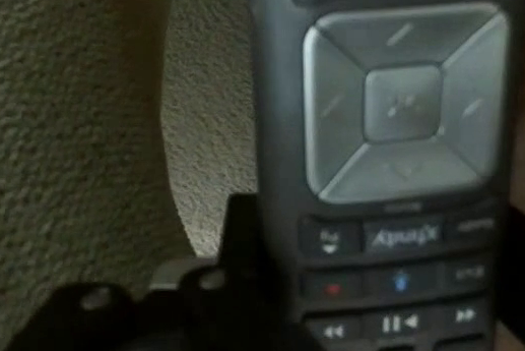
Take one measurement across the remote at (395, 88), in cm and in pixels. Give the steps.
True span ≈ 4.5 cm
Edges: (255, 88), (514, 88)
Span in the image = 514 - 255 = 259 px
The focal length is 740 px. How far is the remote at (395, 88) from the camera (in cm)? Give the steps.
Distance = focal length × true span / span in the image = 740 × 4.5 / 259 = 12.9 cm
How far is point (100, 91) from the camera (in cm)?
20.3
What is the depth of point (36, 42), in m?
0.19
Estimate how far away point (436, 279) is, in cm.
14.4
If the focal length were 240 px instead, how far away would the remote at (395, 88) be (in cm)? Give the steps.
Distance = focal length × true span / span in the image = 240 × 4.5 / 259 = 4.2 cm
